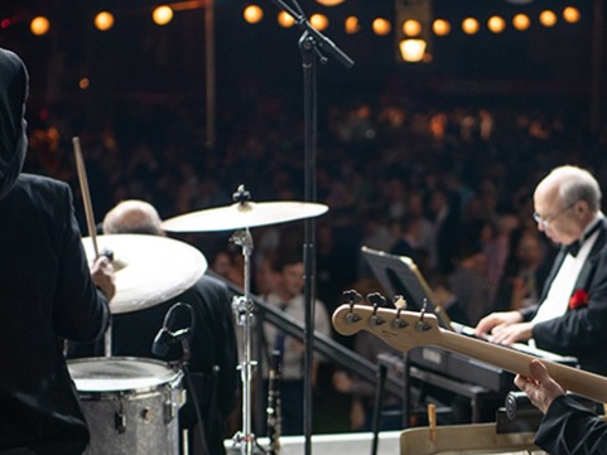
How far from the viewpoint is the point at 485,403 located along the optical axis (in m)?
4.31

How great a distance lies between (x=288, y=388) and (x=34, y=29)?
799 centimetres

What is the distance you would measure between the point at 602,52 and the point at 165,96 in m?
9.23

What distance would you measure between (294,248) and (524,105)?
18652mm

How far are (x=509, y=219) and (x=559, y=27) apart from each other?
1797cm

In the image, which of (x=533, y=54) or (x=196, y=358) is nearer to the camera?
(x=196, y=358)

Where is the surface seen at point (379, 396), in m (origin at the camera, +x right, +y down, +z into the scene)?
(0.28, 0.62, 4.74)

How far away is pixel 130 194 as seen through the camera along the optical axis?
10.4m

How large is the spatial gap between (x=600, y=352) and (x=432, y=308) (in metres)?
1.03

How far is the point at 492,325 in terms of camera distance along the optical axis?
4932 mm

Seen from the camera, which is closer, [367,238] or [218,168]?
[367,238]

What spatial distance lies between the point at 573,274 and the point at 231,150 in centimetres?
829

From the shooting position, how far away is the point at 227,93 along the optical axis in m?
23.2

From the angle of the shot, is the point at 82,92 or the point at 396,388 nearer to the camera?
the point at 396,388

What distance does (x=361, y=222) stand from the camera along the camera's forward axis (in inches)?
348

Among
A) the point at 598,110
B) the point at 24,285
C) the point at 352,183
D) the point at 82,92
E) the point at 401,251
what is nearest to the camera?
the point at 24,285

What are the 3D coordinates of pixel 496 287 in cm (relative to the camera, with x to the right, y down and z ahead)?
(117, 37, 779)

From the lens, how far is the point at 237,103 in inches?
899

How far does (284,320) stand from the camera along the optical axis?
5.27m

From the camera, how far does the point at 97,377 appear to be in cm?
361

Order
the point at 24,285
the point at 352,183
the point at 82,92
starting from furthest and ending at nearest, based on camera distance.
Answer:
the point at 82,92 → the point at 352,183 → the point at 24,285

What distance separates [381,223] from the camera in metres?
8.80

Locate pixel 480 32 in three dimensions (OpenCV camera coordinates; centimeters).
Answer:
(348, -386, 2528)
